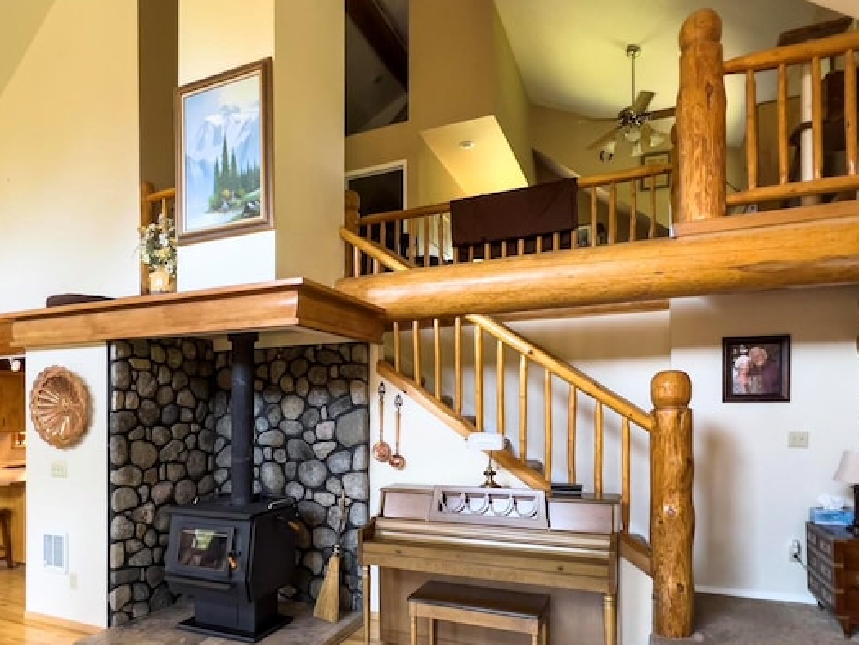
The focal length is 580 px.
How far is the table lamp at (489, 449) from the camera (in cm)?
342.0
